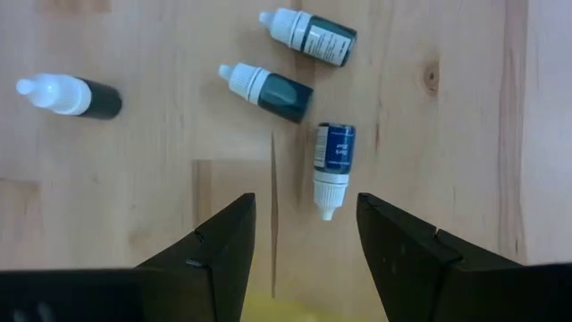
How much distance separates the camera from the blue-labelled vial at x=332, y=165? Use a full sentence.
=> From where the picture was taken, the blue-labelled vial at x=332, y=165 is about 13.7 cm away.
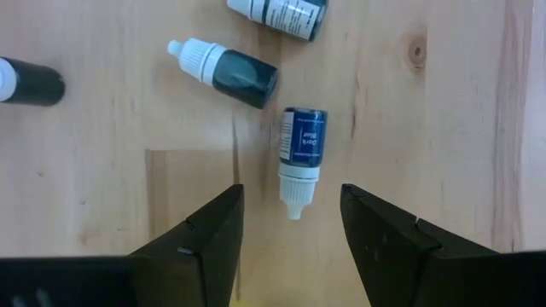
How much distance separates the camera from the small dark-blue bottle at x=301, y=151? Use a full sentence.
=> From where the picture was taken, the small dark-blue bottle at x=301, y=151 is about 11.2 cm away.
